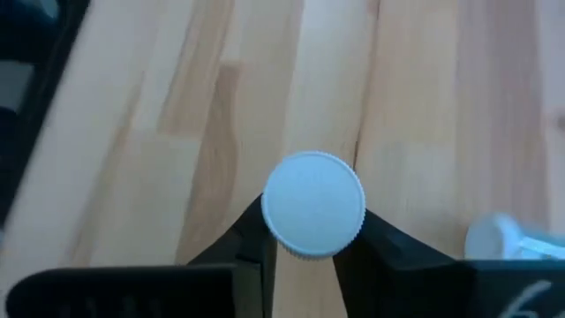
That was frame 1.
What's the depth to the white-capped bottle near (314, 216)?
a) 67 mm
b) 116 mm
a
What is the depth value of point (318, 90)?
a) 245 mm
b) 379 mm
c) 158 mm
c
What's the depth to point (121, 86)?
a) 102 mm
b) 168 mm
b
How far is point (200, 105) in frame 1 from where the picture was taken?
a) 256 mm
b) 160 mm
b
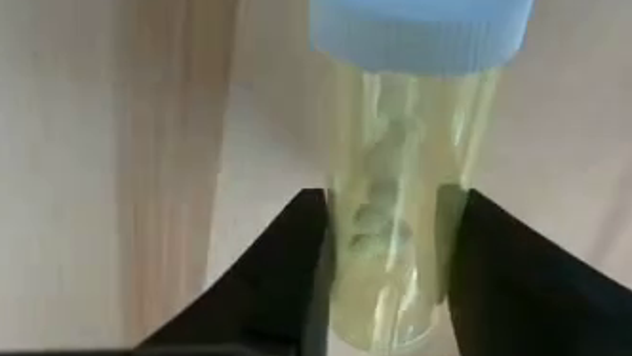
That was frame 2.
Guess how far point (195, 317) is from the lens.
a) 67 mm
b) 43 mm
a
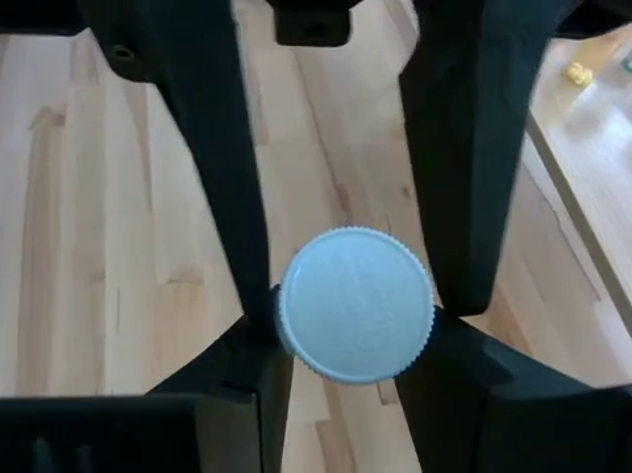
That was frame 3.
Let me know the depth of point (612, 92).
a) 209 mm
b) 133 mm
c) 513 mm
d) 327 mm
d
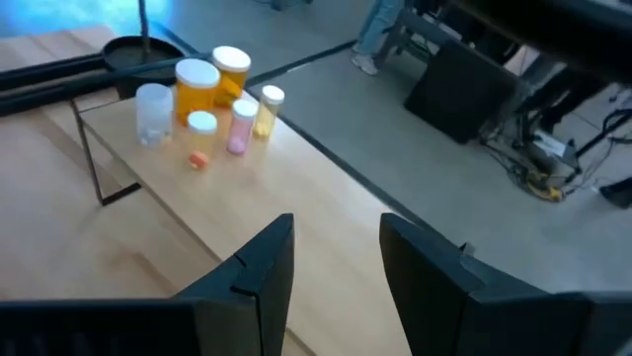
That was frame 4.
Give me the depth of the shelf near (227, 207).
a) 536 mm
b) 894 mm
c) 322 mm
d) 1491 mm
c
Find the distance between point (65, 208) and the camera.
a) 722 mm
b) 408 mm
b
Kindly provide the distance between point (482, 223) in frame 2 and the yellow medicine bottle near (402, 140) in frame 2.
17 mm
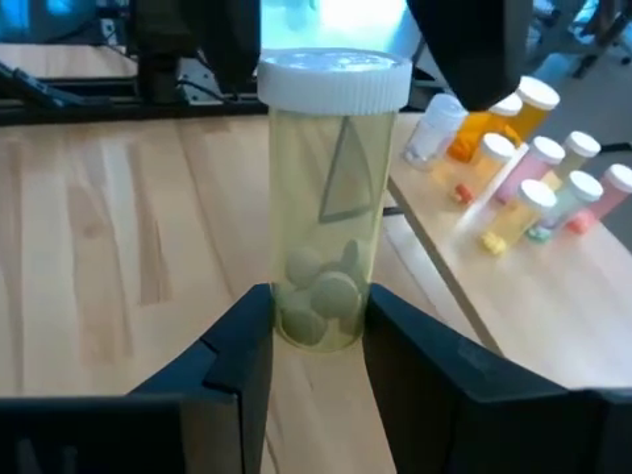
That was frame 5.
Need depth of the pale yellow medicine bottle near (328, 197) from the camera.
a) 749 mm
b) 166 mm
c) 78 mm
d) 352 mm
c
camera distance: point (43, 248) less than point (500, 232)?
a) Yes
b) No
b
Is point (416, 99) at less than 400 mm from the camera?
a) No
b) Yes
a
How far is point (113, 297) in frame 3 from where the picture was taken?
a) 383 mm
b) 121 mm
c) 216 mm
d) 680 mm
a
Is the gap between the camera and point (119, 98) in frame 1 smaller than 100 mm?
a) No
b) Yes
a
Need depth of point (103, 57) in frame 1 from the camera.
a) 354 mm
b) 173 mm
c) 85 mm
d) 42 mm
b
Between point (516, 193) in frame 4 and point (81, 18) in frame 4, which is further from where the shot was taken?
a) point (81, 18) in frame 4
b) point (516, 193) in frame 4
b
